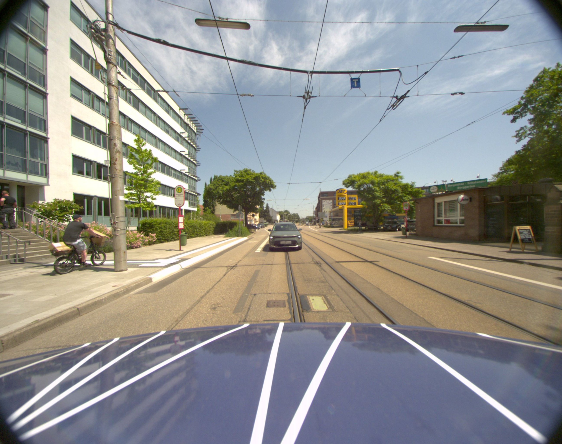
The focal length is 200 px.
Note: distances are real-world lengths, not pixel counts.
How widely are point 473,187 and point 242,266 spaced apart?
665 inches

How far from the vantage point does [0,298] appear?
177 inches

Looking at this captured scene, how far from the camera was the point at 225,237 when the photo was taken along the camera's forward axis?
838 inches

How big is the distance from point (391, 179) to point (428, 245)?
15575 millimetres

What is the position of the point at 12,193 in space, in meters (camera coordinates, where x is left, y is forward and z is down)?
(17.02, 12.44, -1.96)

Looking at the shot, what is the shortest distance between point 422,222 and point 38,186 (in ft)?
96.0

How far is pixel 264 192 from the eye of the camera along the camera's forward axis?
33577mm

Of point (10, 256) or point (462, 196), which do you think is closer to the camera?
point (10, 256)

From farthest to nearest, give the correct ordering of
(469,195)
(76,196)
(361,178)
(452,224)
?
(361,178) > (452,224) > (76,196) > (469,195)

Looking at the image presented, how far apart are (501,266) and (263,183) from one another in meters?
23.1

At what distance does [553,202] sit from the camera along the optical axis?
8.15 meters

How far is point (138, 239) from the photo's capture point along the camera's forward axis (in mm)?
11858

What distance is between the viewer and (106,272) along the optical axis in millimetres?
6664

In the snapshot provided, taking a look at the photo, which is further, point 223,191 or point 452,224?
point 223,191

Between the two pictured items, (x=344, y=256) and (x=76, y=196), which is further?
(x=76, y=196)

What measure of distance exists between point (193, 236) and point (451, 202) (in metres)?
21.9

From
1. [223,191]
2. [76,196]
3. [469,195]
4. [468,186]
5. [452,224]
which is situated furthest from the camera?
[223,191]

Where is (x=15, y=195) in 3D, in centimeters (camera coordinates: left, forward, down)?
(1692, 1253, -184)

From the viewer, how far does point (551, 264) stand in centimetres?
735

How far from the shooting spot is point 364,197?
2898 centimetres

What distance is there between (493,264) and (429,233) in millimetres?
9339

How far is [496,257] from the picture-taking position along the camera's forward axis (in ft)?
29.5

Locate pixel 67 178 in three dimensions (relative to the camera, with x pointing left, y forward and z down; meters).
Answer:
(16.76, 15.41, -3.58)
